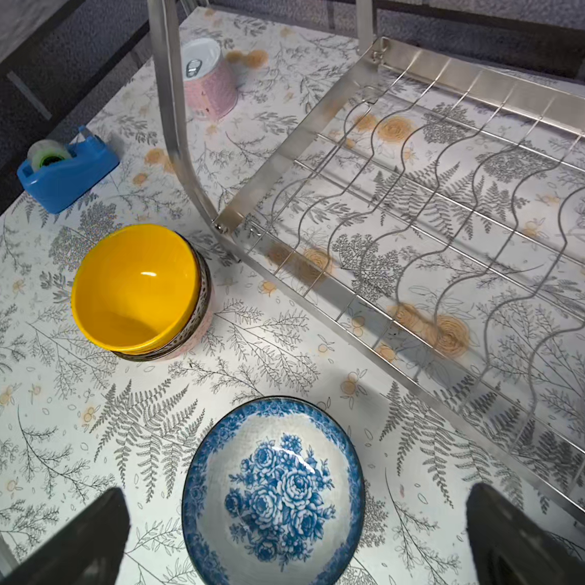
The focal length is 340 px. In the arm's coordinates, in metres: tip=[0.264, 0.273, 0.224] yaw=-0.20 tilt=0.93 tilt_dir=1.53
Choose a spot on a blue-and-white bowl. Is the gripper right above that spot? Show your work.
Blue-and-white bowl: pixel (274, 487)
Spot straight below the gripper: (343, 497)
Offset right in the picture ≈ -0.054 m
Offset up in the picture ≈ 0.005 m
Picture right, in the arm's axes = (cos(yaw), sin(yaw)) = (cos(-0.20), sin(-0.20)) = (0.980, -0.199)
Picture up, in the arm's axes = (-sin(yaw), cos(yaw)) = (0.199, 0.980)
Move = offset right · picture right + offset up · picture up = -0.054 · (0.980, -0.199) + 0.005 · (0.199, 0.980) = (-0.052, 0.016) m
New position = tip + move = (0.264, 0.273) + (-0.052, 0.016) = (0.212, 0.289) m
Distance to move = √((-0.052)² + 0.016²) = 0.054 m
Lined up (within 0.02 m)? 0.054 ≥ 0.02, so no
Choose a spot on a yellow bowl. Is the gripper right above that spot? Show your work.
Yellow bowl: pixel (134, 288)
Spot straight below the gripper: (343, 497)
Offset right in the picture ≈ -0.198 m
Offset up in the picture ≈ 0.170 m
Picture right, in the arm's axes = (cos(yaw), sin(yaw)) = (cos(-0.20), sin(-0.20)) = (0.980, -0.199)
Picture up, in the arm's axes = (-sin(yaw), cos(yaw)) = (0.199, 0.980)
Move = offset right · picture right + offset up · picture up = -0.198 · (0.980, -0.199) + 0.170 · (0.199, 0.980) = (-0.160, 0.206) m
New position = tip + move = (0.264, 0.273) + (-0.160, 0.206) = (0.104, 0.479) m
Distance to move = √((-0.160)² + 0.206²) = 0.261 m
Lined up (within 0.02 m)? 0.261 ≥ 0.02, so no
